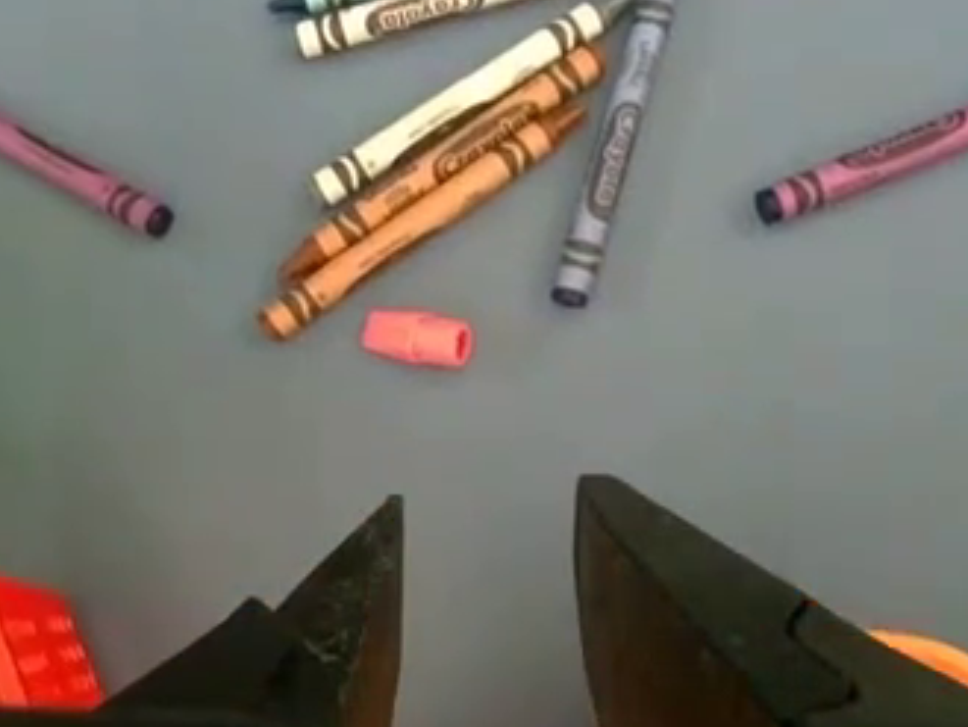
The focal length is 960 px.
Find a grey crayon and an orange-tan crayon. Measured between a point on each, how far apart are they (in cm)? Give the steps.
Grey crayon: pixel (654, 10), depth ≈ 22.2 cm
Orange-tan crayon: pixel (531, 145), depth ≈ 22.1 cm
Offset across the image ≈ 4.3 cm
Depth offset = 22.2 - 22.1 = 0.1 cm
Straight-line distance = √(offset across the image² + depth offset²) = √(4.3² + 0.1²) = 4.3 cm
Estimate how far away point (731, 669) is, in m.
0.07
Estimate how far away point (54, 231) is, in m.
0.24
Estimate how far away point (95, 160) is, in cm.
24.3
